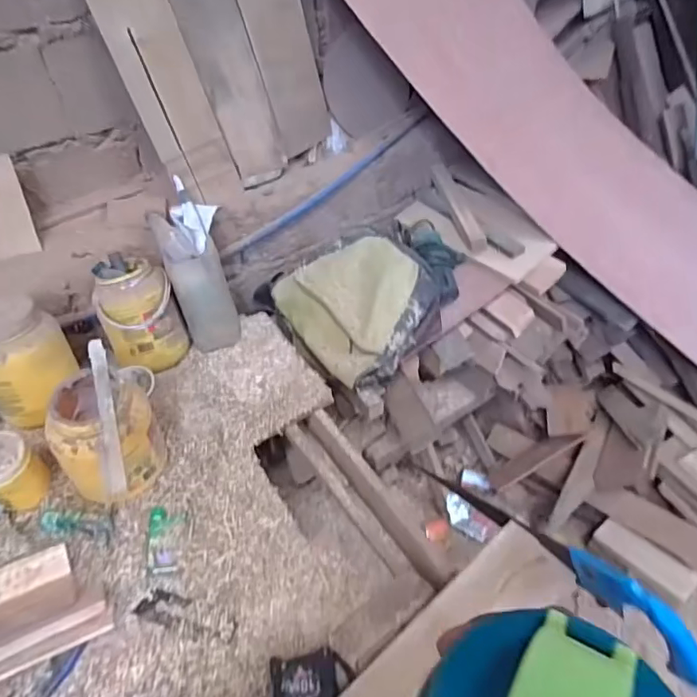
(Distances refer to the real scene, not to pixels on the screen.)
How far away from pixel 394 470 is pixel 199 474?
2.440ft

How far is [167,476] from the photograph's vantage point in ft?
3.095

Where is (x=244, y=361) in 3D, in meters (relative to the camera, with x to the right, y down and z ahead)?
(-0.230, 0.026, 1.171)

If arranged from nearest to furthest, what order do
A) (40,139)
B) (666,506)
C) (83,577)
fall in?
(83,577) → (40,139) → (666,506)

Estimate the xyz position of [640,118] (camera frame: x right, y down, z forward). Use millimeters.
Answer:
(1007, -797, 1806)

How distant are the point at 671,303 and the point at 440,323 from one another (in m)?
0.893

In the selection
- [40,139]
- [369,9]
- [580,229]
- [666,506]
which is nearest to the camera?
[40,139]

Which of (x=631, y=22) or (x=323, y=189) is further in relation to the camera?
(x=631, y=22)

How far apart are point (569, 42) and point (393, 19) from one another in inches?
30.85

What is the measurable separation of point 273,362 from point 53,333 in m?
0.439

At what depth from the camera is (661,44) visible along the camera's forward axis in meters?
1.853

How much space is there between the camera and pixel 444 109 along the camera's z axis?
1479 millimetres

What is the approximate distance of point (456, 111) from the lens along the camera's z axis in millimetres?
1475

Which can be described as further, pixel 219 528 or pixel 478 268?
pixel 478 268

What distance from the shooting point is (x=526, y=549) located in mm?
786

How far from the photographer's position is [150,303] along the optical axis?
3.470ft

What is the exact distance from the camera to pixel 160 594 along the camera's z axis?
838 mm

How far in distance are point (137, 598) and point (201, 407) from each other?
1.187 feet

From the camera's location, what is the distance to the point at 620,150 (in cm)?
155.0

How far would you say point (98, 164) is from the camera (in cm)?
116.2

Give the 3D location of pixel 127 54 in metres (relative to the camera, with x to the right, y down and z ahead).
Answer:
(-0.456, -0.607, 1.033)

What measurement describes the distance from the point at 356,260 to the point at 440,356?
1.110 ft
